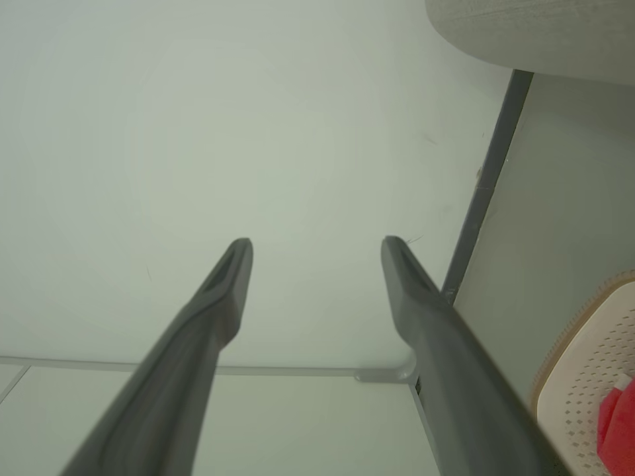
what depth is pixel column 297, row 323 at It's about 0.962 m away.
checking depth order, pixel column 627, row 430 or pixel column 374, row 369 nearer the camera? That would be pixel column 627, row 430.
Find the real distance, not the image one, between pixel column 465, row 364 and pixel column 297, row 323. It's about 0.924 m.
how far is it pixel column 627, row 430 to pixel column 304, row 123 Looks like 0.678 m.
Which is more close to camera, pixel column 391, row 192 or pixel column 628, row 134? The closer one is pixel column 628, row 134.
Is pixel column 304, row 123 at less than 1 m from the camera? Return a boolean. true
